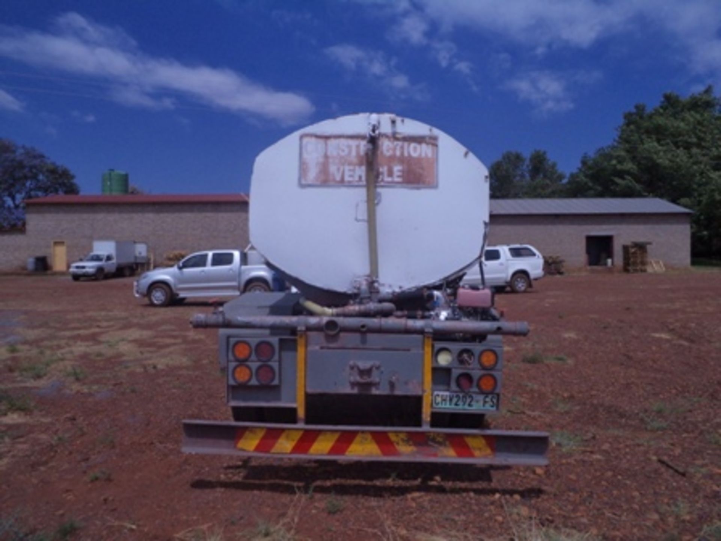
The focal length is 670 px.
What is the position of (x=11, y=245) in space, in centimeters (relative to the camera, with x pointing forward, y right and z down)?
(4428, -2313, -168)

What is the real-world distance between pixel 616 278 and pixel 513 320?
66.2ft

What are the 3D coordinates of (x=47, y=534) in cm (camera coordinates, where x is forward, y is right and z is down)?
(406, -190, 160)

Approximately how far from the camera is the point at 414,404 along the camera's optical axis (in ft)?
19.1

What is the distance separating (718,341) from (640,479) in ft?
25.0

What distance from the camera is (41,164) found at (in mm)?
73750

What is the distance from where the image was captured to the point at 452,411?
4742 millimetres

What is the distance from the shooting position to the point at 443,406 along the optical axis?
4719mm

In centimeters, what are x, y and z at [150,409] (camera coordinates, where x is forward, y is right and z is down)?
(724, -228, 151)

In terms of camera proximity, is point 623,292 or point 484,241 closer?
point 484,241

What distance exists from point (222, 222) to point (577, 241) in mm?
22387

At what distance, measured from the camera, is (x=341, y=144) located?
5336 millimetres

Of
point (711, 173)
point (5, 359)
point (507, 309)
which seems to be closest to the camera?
point (5, 359)

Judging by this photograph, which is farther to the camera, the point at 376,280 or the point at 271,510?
the point at 376,280

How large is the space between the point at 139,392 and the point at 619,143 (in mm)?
56045

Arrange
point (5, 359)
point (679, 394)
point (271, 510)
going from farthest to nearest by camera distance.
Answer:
1. point (5, 359)
2. point (679, 394)
3. point (271, 510)

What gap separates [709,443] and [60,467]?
18.2 ft

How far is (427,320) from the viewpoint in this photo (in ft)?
15.3

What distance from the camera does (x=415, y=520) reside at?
432cm

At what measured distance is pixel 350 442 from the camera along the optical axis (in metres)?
4.55

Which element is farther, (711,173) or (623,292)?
(711,173)

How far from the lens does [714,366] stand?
946 centimetres

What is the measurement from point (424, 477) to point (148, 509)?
2020mm
